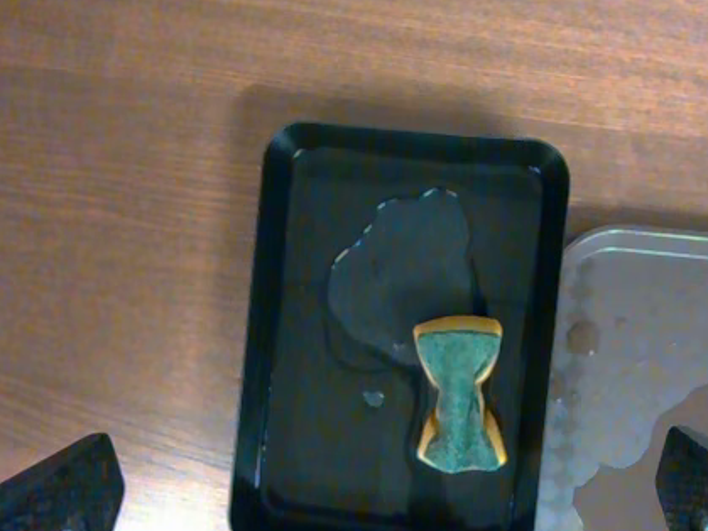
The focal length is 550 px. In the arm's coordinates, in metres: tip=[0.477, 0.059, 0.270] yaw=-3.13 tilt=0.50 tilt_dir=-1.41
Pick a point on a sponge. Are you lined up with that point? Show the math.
Sponge: pixel (457, 340)
Spot straight below the gripper: (423, 338)
Gap right in the image ≈ 0.020 m
Gap up in the image ≈ -0.001 m
Image right, in the arm's axes = (cos(yaw), sin(yaw)) = (cos(-3.13), sin(-3.13)) = (-1.000, -0.012)
Image up, in the arm's axes = (-sin(yaw), cos(yaw)) = (0.012, -1.000)
Move = gap right × image right + gap up × image up = 0.020 × (-1.000, -0.012) + (-0.001) × (0.012, -1.000) = (-0.020, 0.001) m
New position = tip + move = (0.477, 0.059) + (-0.020, 0.001) = (0.457, 0.060) m
Distance to move = √((-0.020)² + 0.001²) = 0.02002 m
Lined up (within 0.02 m)? 0.02002 ≥ 0.02, so no
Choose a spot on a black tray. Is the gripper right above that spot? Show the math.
Black tray: pixel (342, 503)
Spot straight below the gripper: (423, 338)
Gap right in the image ≈ -0.055 m
Gap up in the image ≈ -0.115 m
Image right, in the arm's axes = (cos(yaw), sin(yaw)) = (cos(-3.13), sin(-3.13)) = (-1.000, -0.012)
Image up, in the arm's axes = (-sin(yaw), cos(yaw)) = (0.012, -1.000)
Move = gap right × image right + gap up × image up = -0.055 × (-1.000, -0.012) + (-0.115) × (0.012, -1.000) = (0.054, 0.116) m
New position = tip + move = (0.477, 0.059) + (0.054, 0.116) = (0.531, 0.175) m
Distance to move = √(0.054² + 0.116²) = 0.128 m
Lined up (within 0.02 m)? 0.128 ≥ 0.02, so no
